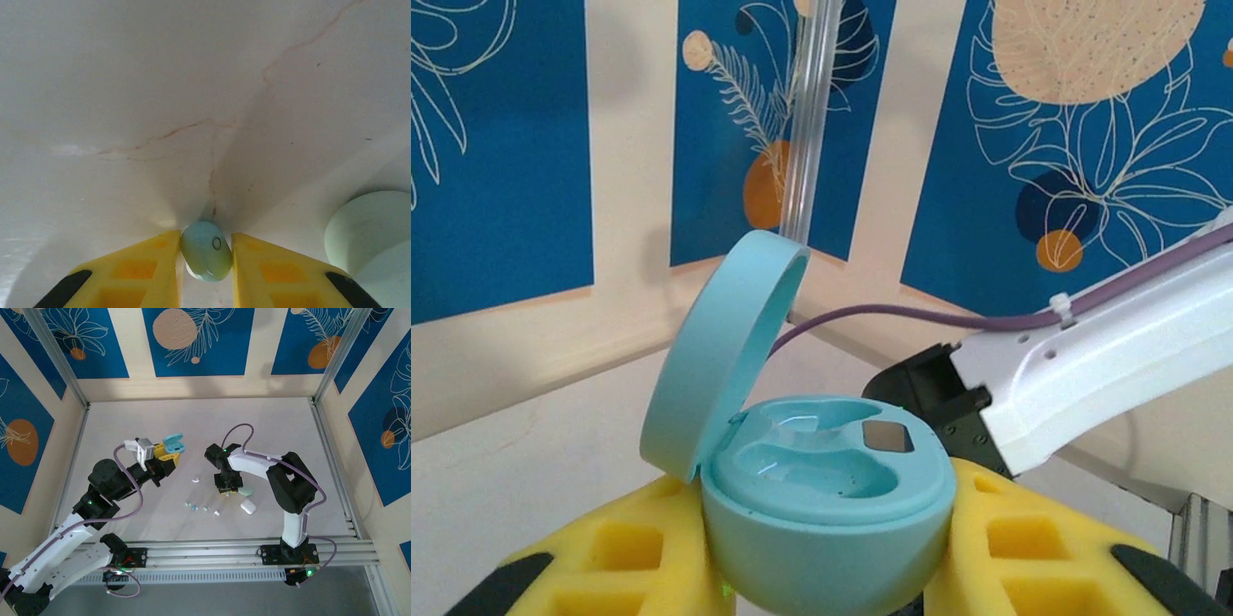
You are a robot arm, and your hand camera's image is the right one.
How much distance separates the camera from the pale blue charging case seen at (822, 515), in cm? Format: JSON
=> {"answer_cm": 6.5}
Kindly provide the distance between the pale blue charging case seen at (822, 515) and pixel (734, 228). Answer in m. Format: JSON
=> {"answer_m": 0.827}
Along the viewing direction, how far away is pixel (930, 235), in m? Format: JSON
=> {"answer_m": 0.820}
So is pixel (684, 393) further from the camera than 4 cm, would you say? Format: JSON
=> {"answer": true}
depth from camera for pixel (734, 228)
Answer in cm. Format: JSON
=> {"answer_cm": 86.1}
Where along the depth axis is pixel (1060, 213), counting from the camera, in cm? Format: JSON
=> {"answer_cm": 69.5}
